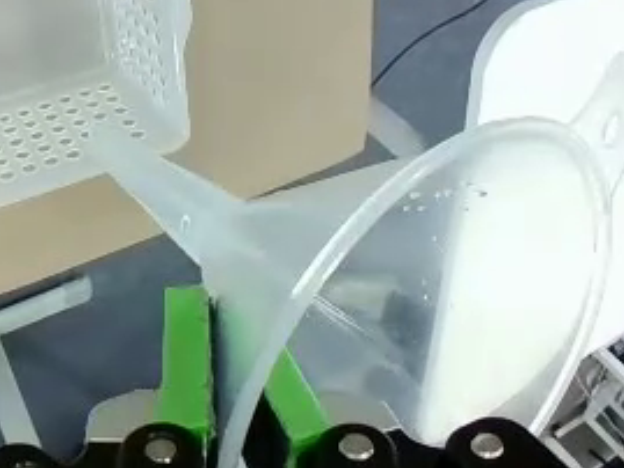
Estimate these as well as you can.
Estimate how far from the lens point (490, 35) is.
=> approximately 66.3 centimetres
What's the z-distance of point (138, 445) from the camera?
=> approximately 10.5 centimetres
What's the distance to point (258, 68) from the camera position?
=> approximately 53.0 centimetres
depth check: point (124, 98) vs point (564, 86), which is farther
=> point (564, 86)
In this picture, how far from the camera is point (40, 202)?
=> approximately 49.7 centimetres
Is point (395, 337) less than 50 centimetres away from where the picture was taken?
=> yes
What's the length of the vector from point (258, 68) to point (124, 98)?
=> approximately 10.1 centimetres
